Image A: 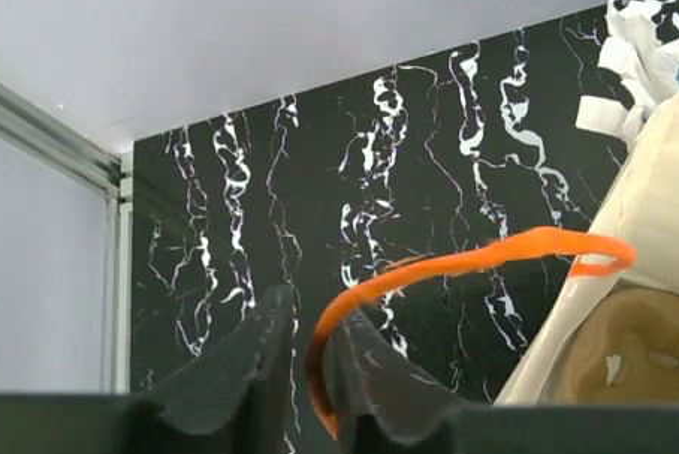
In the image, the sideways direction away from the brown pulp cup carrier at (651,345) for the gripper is left.
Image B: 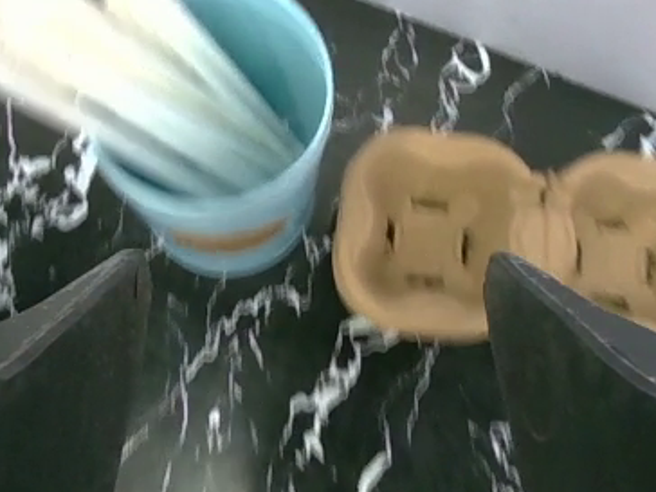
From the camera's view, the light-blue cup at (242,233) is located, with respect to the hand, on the left.
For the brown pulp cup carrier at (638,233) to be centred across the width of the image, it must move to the left.
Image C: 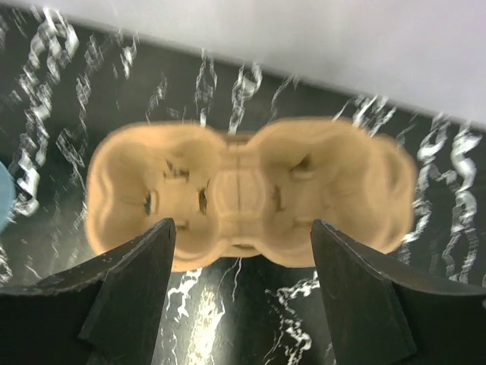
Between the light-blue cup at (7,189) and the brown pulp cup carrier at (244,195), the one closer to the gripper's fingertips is the brown pulp cup carrier.
